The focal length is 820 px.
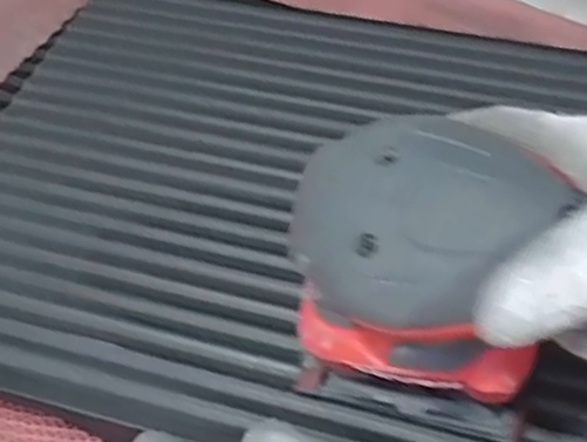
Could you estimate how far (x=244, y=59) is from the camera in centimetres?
53.3

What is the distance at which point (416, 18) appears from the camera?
673 millimetres

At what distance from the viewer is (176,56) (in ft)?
1.762

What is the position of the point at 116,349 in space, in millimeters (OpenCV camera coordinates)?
(-86, 62, 396)

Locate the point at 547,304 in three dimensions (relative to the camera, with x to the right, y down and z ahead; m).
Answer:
(0.074, 0.024, 0.237)

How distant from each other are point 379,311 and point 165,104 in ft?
0.932

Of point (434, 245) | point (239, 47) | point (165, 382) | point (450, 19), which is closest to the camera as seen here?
point (434, 245)

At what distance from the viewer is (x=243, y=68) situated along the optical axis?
0.526 meters

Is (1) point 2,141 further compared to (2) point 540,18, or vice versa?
(2) point 540,18

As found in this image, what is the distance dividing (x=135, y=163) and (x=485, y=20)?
1.081 ft

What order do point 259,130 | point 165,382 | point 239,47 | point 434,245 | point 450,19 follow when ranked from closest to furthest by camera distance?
1. point 434,245
2. point 165,382
3. point 259,130
4. point 239,47
5. point 450,19

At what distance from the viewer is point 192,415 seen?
0.372 m

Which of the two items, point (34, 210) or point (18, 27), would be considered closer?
point (34, 210)

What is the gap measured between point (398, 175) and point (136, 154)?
245 millimetres

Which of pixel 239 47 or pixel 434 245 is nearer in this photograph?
pixel 434 245

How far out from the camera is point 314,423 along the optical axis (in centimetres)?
36.4

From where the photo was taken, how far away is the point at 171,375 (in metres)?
0.386

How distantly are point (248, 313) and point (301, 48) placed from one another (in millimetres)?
203

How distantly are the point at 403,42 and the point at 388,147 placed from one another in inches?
10.53

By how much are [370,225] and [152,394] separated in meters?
0.165

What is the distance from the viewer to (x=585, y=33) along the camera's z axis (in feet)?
2.167

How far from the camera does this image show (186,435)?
0.368 metres

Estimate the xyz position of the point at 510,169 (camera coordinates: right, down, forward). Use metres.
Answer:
(0.071, -0.017, 0.268)
